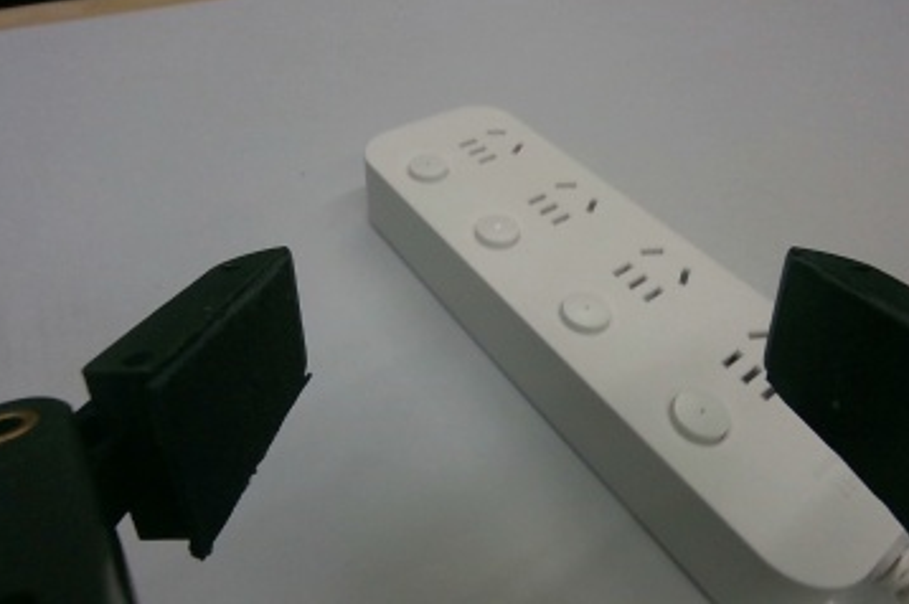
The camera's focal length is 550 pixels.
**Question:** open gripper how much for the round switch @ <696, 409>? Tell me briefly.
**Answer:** Maybe 1.4 cm.

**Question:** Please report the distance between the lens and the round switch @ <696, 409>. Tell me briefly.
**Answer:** 13.8 cm, roughly.

